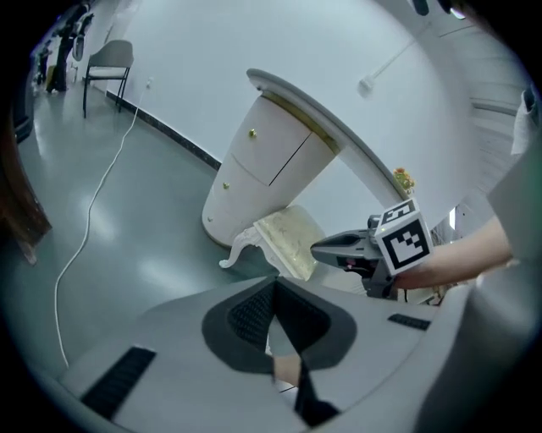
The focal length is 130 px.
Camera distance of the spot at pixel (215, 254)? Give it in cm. 68.3 cm
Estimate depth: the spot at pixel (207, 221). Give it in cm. 67.0 cm
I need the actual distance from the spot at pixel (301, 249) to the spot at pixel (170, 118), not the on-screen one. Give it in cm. 161.7 cm
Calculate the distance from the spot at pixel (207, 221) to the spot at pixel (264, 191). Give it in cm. 40.5 cm
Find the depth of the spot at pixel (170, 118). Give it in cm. 87.8 cm
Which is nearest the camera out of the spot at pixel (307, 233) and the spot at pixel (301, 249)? The spot at pixel (301, 249)
